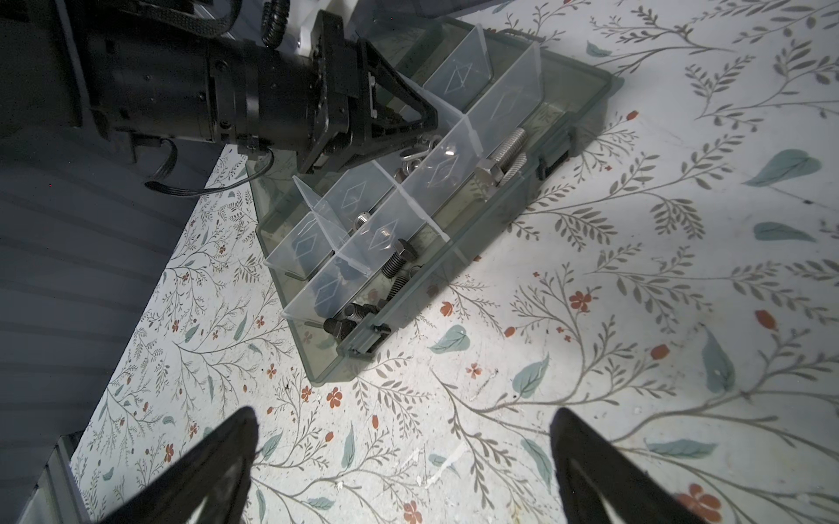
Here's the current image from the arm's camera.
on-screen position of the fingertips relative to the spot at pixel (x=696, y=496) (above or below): above
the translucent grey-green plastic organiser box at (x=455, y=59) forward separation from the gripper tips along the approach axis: 25.0 cm
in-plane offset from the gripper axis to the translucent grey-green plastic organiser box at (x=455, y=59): right 5.1 cm and up 11.6 cm
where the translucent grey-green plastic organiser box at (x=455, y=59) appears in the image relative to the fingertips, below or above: above
